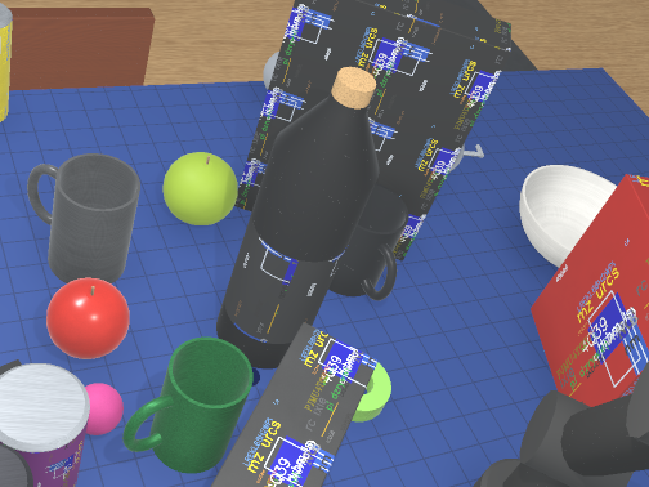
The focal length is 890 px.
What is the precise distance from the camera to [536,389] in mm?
924

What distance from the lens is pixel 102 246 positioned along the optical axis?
0.807 m

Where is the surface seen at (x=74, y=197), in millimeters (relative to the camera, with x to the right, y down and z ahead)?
(-242, -44, 846)

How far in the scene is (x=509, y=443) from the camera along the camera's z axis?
86.6 centimetres

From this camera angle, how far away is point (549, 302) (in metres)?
0.967

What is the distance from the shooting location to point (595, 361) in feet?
2.863

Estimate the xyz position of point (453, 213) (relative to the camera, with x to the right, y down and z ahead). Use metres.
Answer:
(0.156, -0.037, 1.082)

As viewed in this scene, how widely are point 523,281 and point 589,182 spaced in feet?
0.586

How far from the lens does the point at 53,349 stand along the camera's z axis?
78.8 cm

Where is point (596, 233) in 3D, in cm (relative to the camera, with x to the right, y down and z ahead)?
(27.1, -1.0, 89.6)

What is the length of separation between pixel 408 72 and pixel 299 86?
0.353 feet

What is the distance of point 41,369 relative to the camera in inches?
25.41

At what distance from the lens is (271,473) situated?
0.560 m

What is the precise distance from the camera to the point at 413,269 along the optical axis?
99.4cm

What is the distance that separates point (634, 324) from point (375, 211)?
28.0cm
